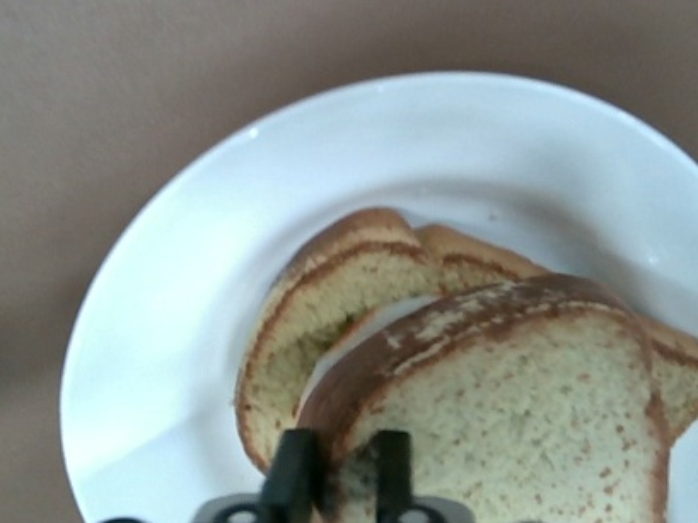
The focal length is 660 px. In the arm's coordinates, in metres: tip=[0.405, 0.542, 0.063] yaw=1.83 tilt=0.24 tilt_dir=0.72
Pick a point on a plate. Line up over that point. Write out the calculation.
Plate: at (529, 164)
Spot straight below the gripper: (348, 472)
Error right in the picture ~ 0.058 m
Error up in the picture ~ 0.065 m
Picture right, in the arm's axes = (cos(yaw), sin(yaw)) = (cos(1.83), sin(1.83)) = (-0.256, 0.967)
Picture up, in the arm's axes = (-sin(yaw), cos(yaw)) = (-0.967, -0.256)
Move = error right * picture right + error up * picture up = 0.058 * (-0.256, 0.967) + 0.065 * (-0.967, -0.256) = (-0.078, 0.039) m
Goal = tip + move = (0.405, 0.542) + (-0.078, 0.039) = (0.327, 0.581) m
Distance to move = sqrt((-0.078)**2 + 0.039**2) = 0.087 m
Lined up to begin with (within 0.02 m)? 0.087 >= 0.02, so no
